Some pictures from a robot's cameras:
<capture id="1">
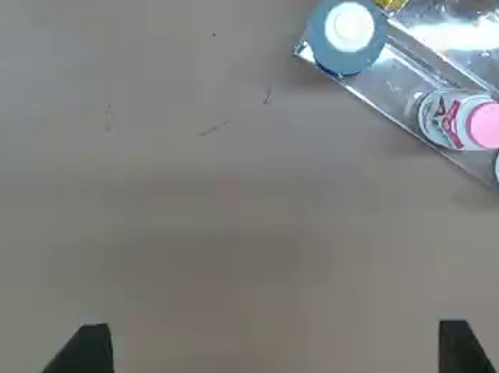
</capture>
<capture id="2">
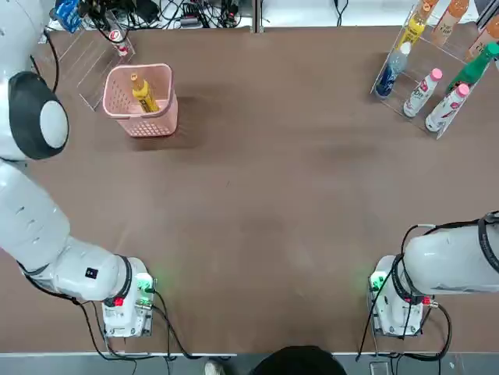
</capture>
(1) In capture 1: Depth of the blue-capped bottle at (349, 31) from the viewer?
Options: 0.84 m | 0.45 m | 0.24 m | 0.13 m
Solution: 0.45 m
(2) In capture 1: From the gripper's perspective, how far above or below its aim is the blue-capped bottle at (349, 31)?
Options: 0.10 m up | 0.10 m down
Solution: 0.10 m up
